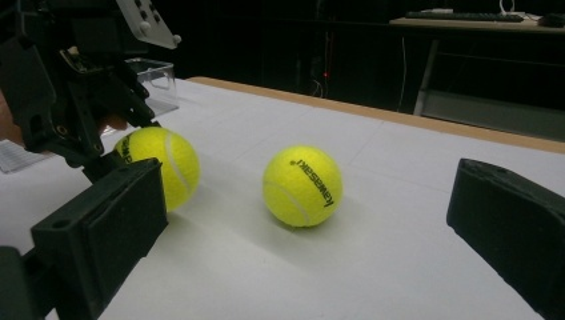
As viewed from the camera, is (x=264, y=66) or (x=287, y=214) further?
(x=264, y=66)

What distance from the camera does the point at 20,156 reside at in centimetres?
32.5

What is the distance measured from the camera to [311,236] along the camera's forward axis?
23.5cm

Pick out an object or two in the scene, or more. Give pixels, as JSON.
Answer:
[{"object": "clear plastic tray", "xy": [153, 74]}]

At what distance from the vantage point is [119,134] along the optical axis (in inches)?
15.94

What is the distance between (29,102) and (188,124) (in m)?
0.280

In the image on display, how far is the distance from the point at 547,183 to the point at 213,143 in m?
0.379

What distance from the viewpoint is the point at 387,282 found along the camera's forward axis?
0.650ft

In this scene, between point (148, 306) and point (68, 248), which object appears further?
point (148, 306)

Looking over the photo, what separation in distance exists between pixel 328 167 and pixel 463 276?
0.120m

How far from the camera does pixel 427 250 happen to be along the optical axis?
222 millimetres

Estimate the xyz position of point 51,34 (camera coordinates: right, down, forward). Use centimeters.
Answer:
(-13.4, -7.3, 16.7)

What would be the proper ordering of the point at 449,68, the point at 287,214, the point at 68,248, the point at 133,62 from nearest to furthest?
the point at 68,248 < the point at 287,214 < the point at 133,62 < the point at 449,68

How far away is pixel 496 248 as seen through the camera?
0.072m

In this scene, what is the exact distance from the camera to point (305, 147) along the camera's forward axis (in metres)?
0.229

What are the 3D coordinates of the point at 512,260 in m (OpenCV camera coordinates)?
(0.055, 0.024, 0.068)

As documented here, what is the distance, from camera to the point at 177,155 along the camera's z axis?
205mm

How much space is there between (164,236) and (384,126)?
32.9cm
